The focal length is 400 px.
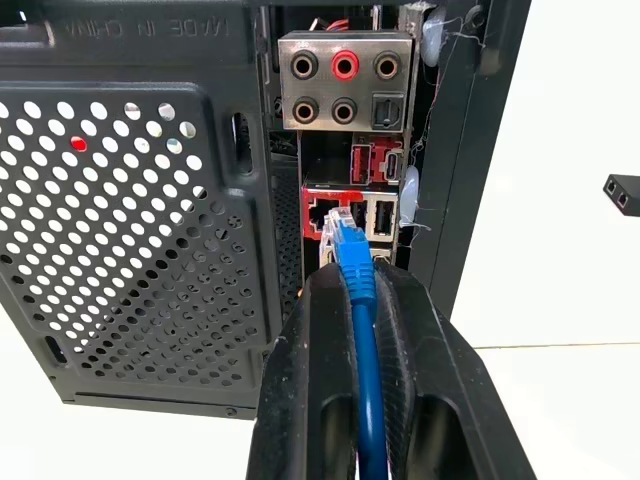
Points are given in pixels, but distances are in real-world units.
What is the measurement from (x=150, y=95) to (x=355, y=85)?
60 millimetres

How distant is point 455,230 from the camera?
135 mm

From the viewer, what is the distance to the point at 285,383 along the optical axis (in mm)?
63

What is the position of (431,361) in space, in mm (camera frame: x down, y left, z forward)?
(19, -18, 61)

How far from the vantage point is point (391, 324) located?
0.070 metres

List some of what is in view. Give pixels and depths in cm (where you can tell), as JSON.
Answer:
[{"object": "port", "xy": [320, 212], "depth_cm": 13.7}, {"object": "blue ethernet cable", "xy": [361, 300]}]

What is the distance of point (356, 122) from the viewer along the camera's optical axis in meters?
0.119

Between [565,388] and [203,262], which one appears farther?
[565,388]

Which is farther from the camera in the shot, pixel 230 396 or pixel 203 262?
pixel 230 396

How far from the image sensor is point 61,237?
0.147m

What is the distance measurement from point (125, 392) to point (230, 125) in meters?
0.158

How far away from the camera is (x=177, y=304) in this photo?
166mm

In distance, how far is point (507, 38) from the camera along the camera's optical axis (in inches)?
3.80

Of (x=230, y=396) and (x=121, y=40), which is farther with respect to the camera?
(x=230, y=396)

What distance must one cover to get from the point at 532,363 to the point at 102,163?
0.813 feet

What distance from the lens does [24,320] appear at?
177 millimetres

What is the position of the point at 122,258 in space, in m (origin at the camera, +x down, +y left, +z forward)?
(0.007, 0.074, 0.151)

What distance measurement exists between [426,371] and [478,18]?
0.285 ft
